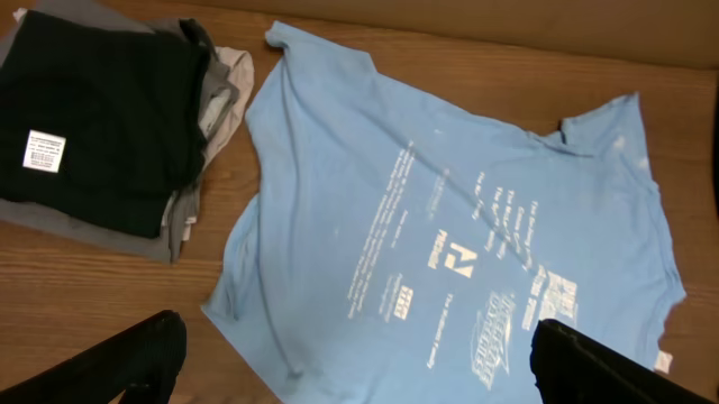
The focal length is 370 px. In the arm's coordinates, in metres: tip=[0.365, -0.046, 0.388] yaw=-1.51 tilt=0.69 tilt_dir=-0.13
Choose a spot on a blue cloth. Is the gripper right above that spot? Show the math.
Blue cloth: pixel (440, 228)
Where the gripper would land: (312, 292)
Error right in the image: about 0.178 m
Error up in the image: about 0.088 m
Image right, in the arm's axes = (cos(yaw), sin(yaw)) = (cos(-1.51), sin(-1.51)) = (0.061, -0.998)
Image up, in the arm's axes = (-sin(yaw), cos(yaw)) = (0.998, 0.061)
Move = error right * image right + error up * image up = 0.178 * (0.061, -0.998) + 0.088 * (0.998, 0.061) = (0.099, -0.172) m
Goal = tip + move = (0.365, -0.046) + (0.099, -0.172) = (0.464, -0.218) m
Distance to move = sqrt(0.099^2 + (-0.172)^2) = 0.198 m
Lined up (within 0.02 m)? 0.198 >= 0.02, so no
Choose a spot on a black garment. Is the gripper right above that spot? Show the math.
Black garment: pixel (101, 88)
Where the gripper would land: (312, 292)
Error right in the image: about -0.220 m
Error up in the image: about 0.200 m
Image right, in the arm's axes = (cos(yaw), sin(yaw)) = (cos(-1.51), sin(-1.51)) = (0.061, -0.998)
Image up, in the arm's axes = (-sin(yaw), cos(yaw)) = (0.998, 0.061)
Move = error right * image right + error up * image up = -0.220 * (0.061, -0.998) + 0.200 * (0.998, 0.061) = (0.186, 0.232) m
Goal = tip + move = (0.365, -0.046) + (0.186, 0.232) = (0.551, 0.186) m
Distance to move = sqrt(0.186^2 + 0.232^2) = 0.297 m
Lined up (within 0.02 m)? 0.297 >= 0.02, so no
